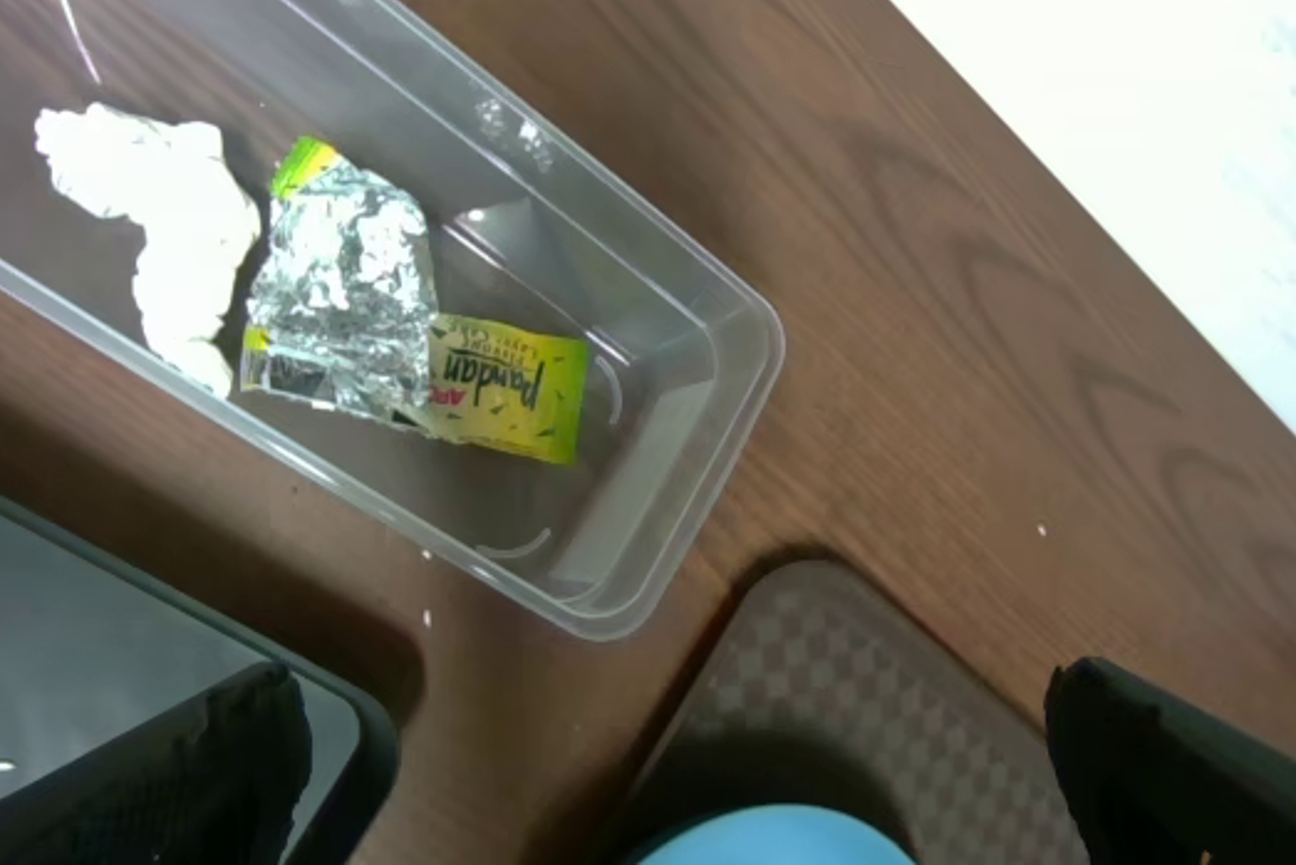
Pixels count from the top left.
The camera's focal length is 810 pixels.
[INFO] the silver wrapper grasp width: 2.5 in
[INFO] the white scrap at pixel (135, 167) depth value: 10.7 in
